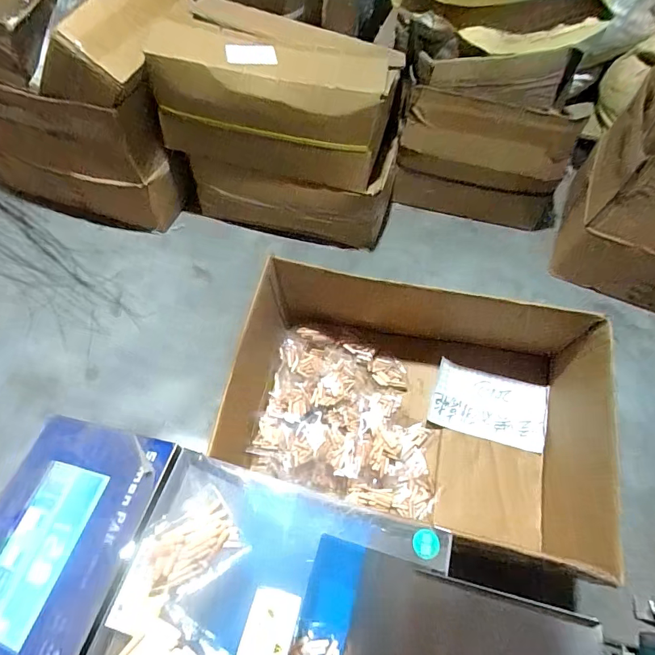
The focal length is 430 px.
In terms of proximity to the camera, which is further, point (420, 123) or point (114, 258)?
point (114, 258)

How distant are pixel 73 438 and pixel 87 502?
84mm

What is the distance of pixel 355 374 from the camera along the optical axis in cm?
86.2

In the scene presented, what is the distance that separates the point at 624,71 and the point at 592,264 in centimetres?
54.4

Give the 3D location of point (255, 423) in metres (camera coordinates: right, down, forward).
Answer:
(-0.131, 0.174, 0.791)

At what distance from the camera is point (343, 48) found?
83.7 centimetres

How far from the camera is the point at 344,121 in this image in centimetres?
84.6

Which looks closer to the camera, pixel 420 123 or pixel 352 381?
pixel 352 381

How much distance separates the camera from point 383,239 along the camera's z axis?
1.085m

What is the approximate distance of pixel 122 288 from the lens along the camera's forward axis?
3.376ft

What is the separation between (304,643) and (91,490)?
27.7 centimetres

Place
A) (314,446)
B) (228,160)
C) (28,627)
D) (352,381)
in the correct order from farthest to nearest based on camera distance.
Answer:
1. (228,160)
2. (352,381)
3. (314,446)
4. (28,627)

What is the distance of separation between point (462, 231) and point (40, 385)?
1.034m

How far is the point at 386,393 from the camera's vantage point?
2.782 feet

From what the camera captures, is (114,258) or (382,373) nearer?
(382,373)

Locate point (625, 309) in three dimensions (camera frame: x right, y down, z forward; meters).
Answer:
(0.677, -0.042, 0.986)

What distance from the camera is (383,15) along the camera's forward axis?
145.6 cm

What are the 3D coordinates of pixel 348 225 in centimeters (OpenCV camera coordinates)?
(4.9, -24.2, 102.5)

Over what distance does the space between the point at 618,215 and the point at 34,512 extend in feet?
3.506

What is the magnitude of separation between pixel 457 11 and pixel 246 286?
2.496 feet

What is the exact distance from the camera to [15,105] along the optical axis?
2.820ft

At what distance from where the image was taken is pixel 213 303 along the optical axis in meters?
0.985

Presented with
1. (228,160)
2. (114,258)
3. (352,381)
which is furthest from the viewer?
(114,258)
